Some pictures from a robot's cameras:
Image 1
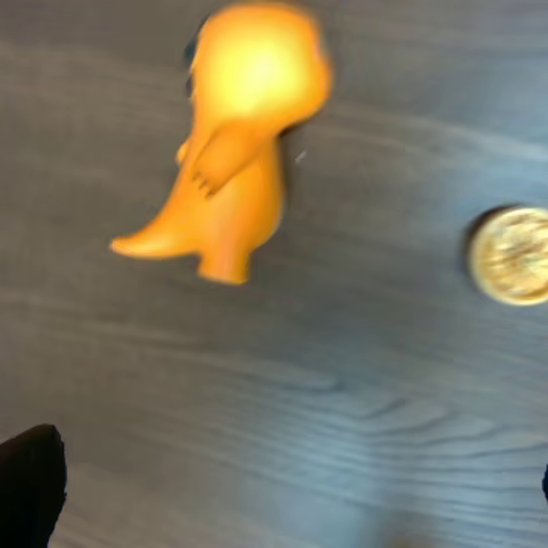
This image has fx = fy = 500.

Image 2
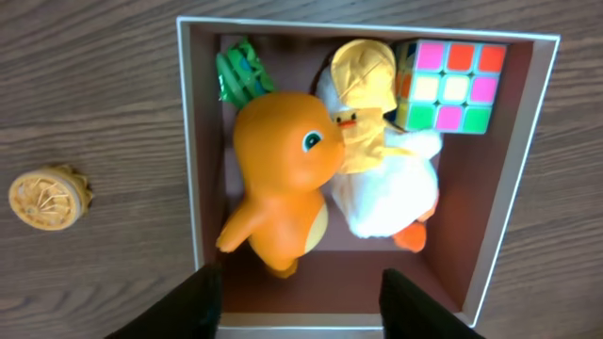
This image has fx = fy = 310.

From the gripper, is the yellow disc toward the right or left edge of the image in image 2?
left
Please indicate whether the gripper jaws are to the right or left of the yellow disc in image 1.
left
